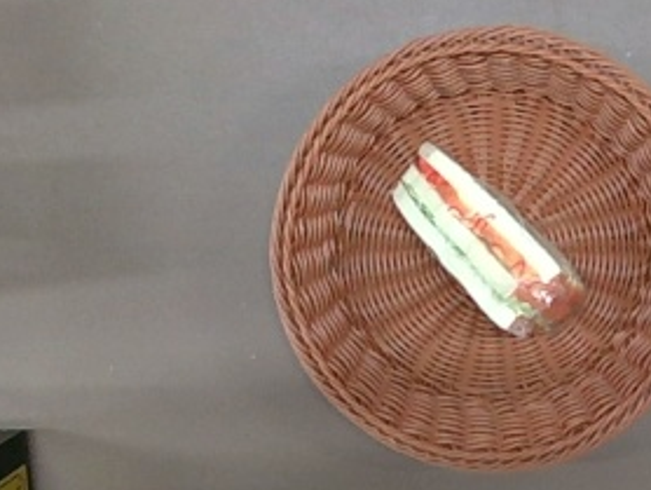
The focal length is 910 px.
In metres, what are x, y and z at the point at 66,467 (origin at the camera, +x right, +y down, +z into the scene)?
(-0.180, 0.159, 0.676)

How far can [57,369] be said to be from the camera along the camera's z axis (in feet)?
2.200

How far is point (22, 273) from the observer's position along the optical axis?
666mm

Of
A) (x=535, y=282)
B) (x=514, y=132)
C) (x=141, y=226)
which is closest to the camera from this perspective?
(x=535, y=282)

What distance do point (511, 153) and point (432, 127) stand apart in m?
0.055

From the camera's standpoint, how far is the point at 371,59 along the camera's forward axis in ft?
2.015

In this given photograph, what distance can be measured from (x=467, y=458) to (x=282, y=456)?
0.146m

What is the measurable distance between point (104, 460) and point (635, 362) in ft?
1.244

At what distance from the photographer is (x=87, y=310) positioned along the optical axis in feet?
2.175

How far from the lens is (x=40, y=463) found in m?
0.678

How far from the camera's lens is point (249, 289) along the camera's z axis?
64.4cm

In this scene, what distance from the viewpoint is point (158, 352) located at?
0.658m

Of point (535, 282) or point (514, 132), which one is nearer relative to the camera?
point (535, 282)

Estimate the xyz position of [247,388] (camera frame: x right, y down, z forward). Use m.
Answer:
(-0.053, 0.101, 0.651)

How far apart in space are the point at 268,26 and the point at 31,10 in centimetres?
15.4

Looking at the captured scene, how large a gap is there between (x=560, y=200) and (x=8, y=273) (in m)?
0.381

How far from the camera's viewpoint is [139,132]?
0.643 metres

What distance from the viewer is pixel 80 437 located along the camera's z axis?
67.3 centimetres

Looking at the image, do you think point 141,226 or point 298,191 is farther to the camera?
point 141,226

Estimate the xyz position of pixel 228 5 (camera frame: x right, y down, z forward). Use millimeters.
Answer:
(-61, -156, 625)

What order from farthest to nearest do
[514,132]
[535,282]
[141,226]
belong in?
[141,226] > [514,132] > [535,282]

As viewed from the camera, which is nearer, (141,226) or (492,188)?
(492,188)

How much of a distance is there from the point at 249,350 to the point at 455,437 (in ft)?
0.523
